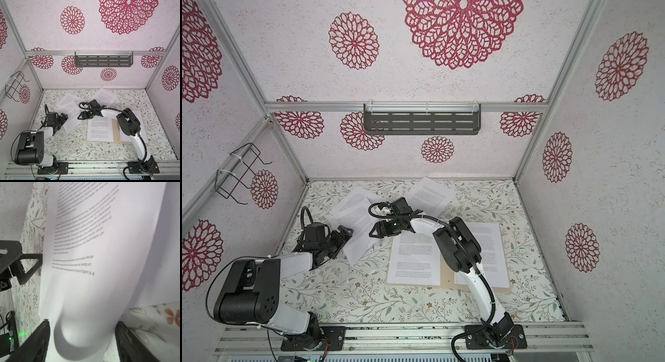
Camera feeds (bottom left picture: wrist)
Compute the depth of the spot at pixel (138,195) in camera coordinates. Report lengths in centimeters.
Approx. 8.0 centimeters.
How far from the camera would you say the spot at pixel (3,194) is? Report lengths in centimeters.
Approx. 32.8 centimeters.
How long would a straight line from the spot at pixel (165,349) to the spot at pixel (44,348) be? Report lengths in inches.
Approx. 3.7 inches.
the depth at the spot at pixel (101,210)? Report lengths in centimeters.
Approx. 10.6 centimeters.
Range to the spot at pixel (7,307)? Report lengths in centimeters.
Approx. 46.3 centimeters.
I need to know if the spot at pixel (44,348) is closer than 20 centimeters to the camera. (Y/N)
Y.
